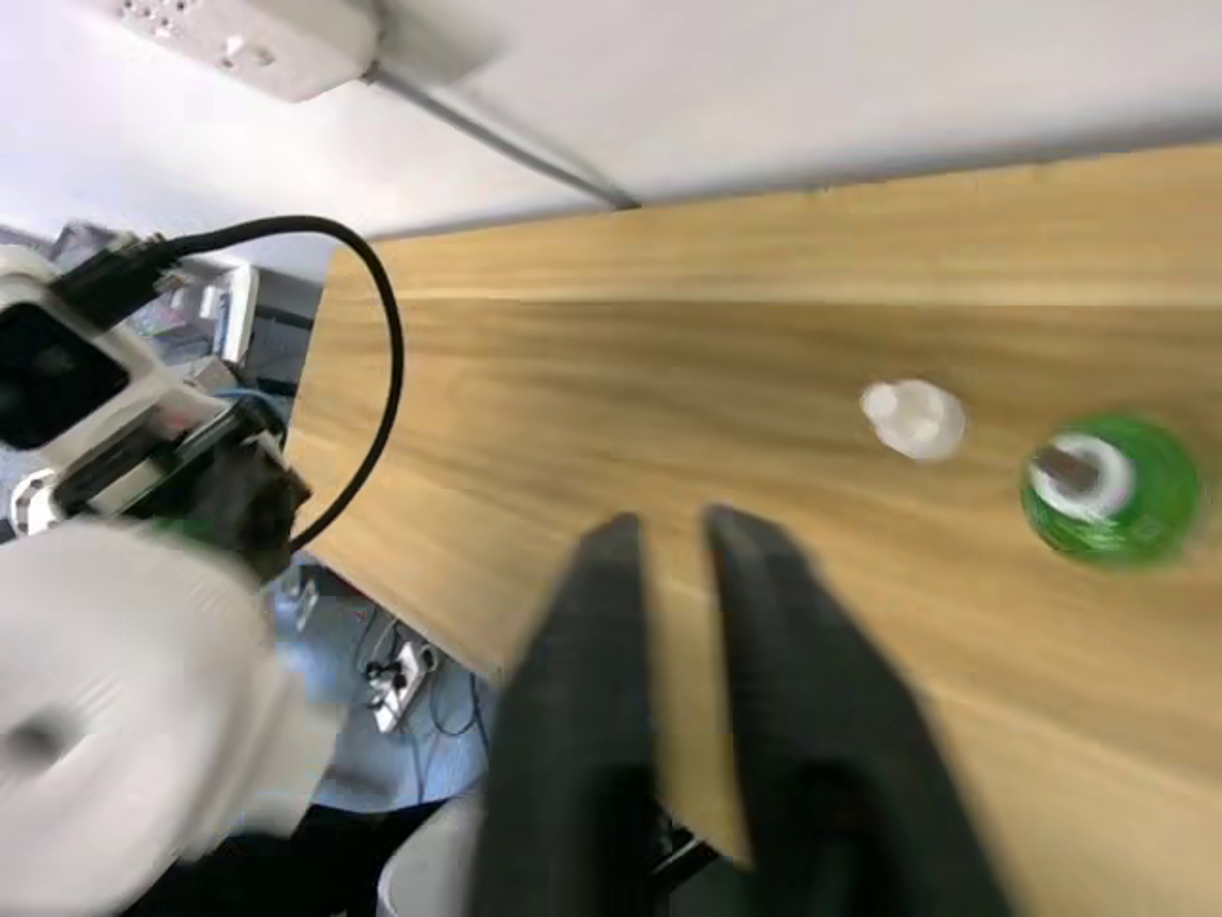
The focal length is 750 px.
1. Looking from the camera, on which side of the small white cap near [919, 419] would you fail to find the green bottle near [1114, 488], left or right?
left
2. If you read the photo like a line of English text, does the green bottle near [1114, 488] come before or after the middle?
after
